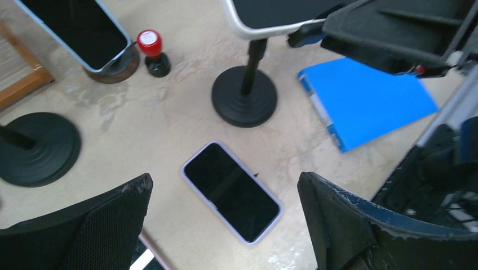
The forward offset of the phone seen at (244, 205) from the gripper's fingertips along the gripper's axis is 3 inches.
To be level with the black clamp stand seen at (244, 93), the gripper must still advance 9 inches.
For alignment with the phone seen at (244, 205), the direction of travel is right.
The black clamp stand seen at (244, 93) lies to the gripper's right.
